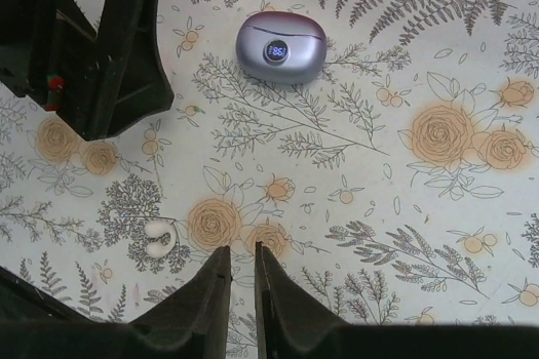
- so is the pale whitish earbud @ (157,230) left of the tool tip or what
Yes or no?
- Yes
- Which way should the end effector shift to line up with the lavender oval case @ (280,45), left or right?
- Right
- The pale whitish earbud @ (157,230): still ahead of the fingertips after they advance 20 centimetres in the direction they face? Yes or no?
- No
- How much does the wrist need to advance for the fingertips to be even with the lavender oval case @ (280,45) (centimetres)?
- Approx. 17.5 centimetres
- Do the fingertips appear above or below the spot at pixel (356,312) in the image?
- Above
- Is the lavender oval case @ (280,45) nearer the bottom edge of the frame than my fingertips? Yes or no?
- No
